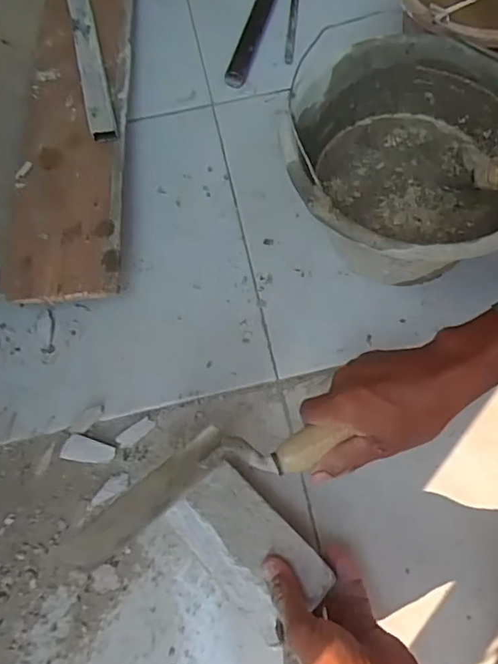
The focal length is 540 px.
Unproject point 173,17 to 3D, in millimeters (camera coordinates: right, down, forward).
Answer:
(-113, -471, 807)

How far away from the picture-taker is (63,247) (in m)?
0.597

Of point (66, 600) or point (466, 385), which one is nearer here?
point (466, 385)

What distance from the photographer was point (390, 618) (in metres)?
0.474

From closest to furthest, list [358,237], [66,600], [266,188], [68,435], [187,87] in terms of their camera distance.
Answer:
[358,237]
[66,600]
[68,435]
[266,188]
[187,87]

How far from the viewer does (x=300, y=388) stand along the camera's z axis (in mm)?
562

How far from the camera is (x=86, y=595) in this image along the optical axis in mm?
506

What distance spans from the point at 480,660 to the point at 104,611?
333 millimetres

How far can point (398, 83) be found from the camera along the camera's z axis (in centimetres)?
56.5

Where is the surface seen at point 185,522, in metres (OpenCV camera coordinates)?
(-0.056, 0.171, 0.490)

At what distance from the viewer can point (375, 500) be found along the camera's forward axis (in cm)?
51.6

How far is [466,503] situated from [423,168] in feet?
1.134

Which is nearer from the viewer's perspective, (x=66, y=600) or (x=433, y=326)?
(x=66, y=600)

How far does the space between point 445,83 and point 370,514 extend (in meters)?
0.445

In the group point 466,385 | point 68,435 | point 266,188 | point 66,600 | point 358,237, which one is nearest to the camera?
point 466,385

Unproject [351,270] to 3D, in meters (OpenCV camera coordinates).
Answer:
(0.118, -0.070, 0.609)

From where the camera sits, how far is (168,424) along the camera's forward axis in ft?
1.844

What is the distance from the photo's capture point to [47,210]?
62.0cm

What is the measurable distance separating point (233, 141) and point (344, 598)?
1.762ft

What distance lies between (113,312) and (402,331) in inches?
12.54

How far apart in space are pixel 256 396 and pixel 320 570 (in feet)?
0.608

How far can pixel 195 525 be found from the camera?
481mm

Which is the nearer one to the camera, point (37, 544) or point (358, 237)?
point (358, 237)
